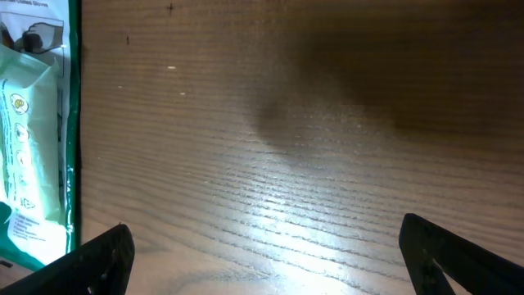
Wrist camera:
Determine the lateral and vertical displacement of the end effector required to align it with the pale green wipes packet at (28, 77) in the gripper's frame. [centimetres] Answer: left: 14.7 centimetres, then up: 4.2 centimetres
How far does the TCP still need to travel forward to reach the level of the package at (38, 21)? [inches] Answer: approximately 5.0 inches
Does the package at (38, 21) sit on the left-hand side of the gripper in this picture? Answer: yes
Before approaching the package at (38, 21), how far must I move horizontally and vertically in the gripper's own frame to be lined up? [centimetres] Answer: left: 15.3 centimetres, then up: 7.4 centimetres
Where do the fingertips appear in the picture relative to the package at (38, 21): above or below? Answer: below
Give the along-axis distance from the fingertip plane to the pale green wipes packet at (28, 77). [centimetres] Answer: approximately 9.7 centimetres
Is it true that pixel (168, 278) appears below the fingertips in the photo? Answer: yes
